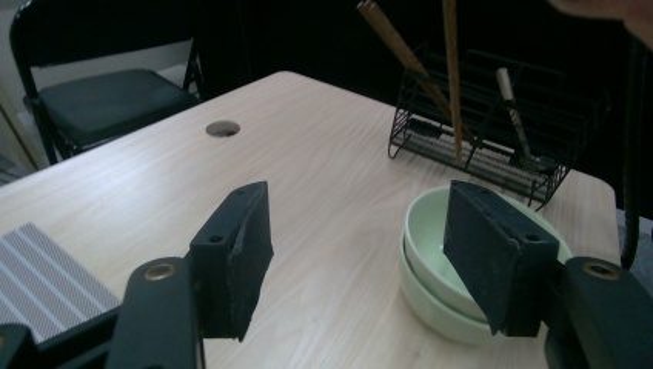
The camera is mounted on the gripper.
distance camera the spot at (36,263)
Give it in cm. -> around 29.4 centimetres
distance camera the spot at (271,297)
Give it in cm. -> around 28.9 centimetres
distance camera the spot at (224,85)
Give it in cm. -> around 156.5 centimetres
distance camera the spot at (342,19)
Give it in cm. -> around 119.2 centimetres
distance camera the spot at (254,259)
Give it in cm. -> around 8.5 centimetres
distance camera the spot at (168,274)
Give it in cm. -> around 6.4 centimetres
